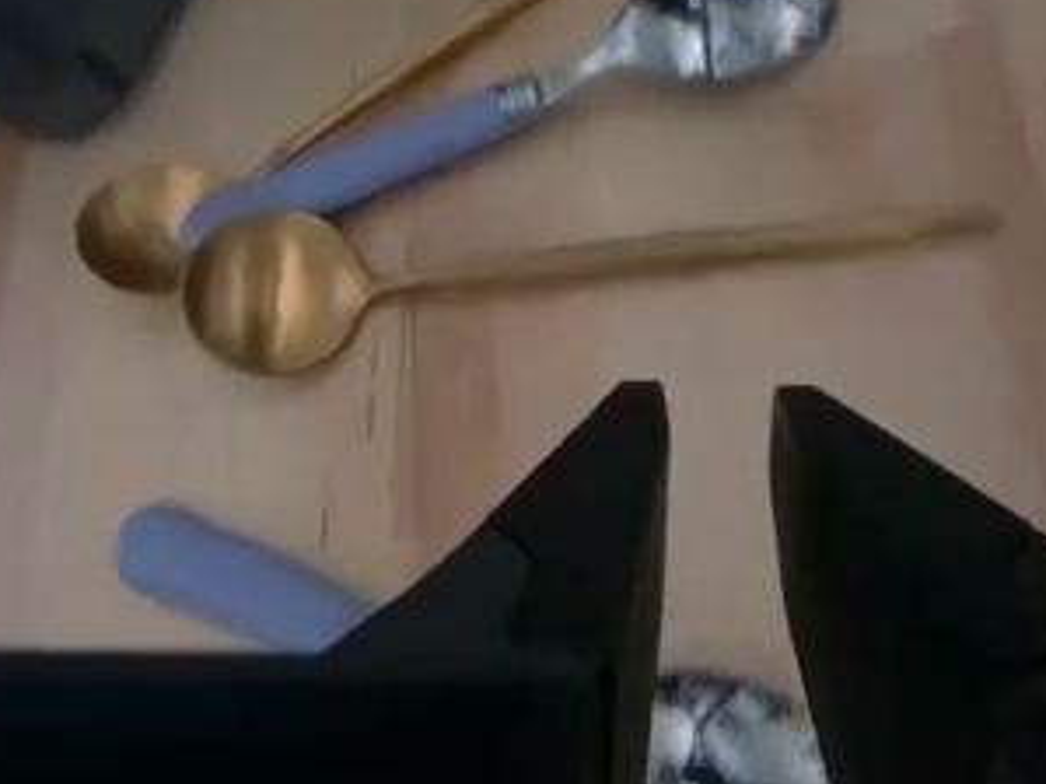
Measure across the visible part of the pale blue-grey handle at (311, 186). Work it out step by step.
Actual size ≈ 8.6 cm
Endpoints: (184, 232), (536, 105)
Size in the image = sqrt((536 - 184)^2 + (232 - 105)^2) = 374 px
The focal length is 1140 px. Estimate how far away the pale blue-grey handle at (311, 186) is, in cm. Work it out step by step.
Depth = focal length * actual size / size in the image = 1140 * 8.6 / 374 = 26.2 cm
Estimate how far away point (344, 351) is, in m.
0.249
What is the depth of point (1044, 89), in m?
0.238
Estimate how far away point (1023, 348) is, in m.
0.217
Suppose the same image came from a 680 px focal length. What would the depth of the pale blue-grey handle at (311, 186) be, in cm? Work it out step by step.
Depth = focal length * actual size / size in the image = 680 * 8.6 / 374 = 15.6 cm
